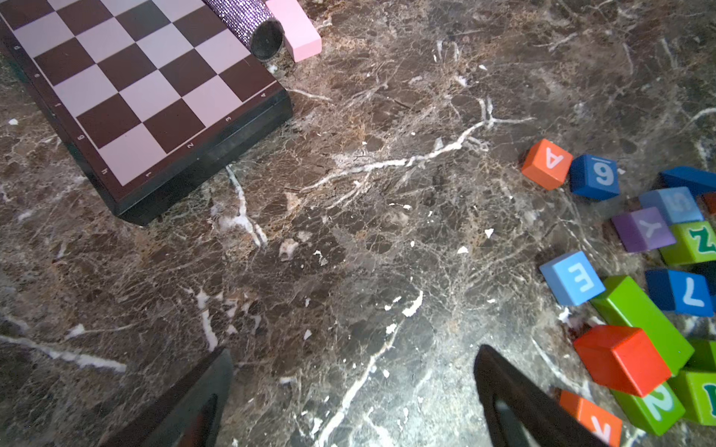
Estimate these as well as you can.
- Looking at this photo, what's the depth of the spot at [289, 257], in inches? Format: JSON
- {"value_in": 7.4}
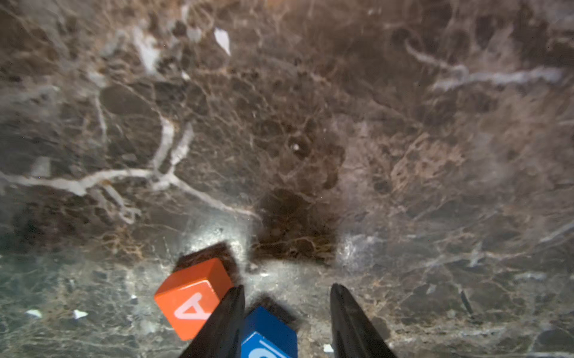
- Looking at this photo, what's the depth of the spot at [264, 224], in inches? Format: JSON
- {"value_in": 4.0}
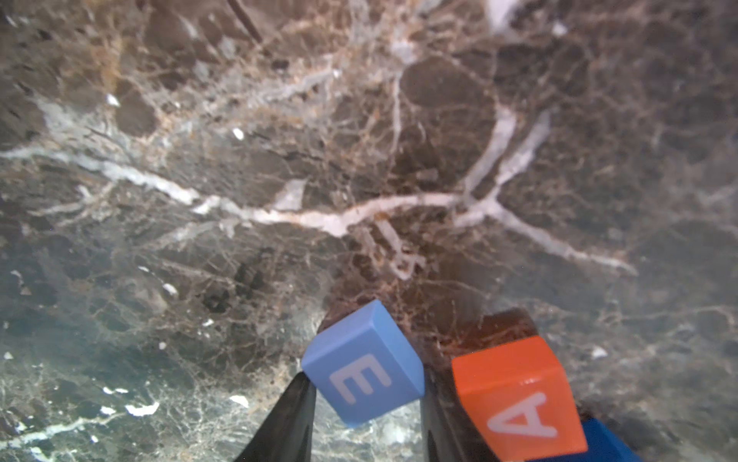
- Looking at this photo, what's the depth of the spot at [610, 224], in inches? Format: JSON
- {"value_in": 2.9}
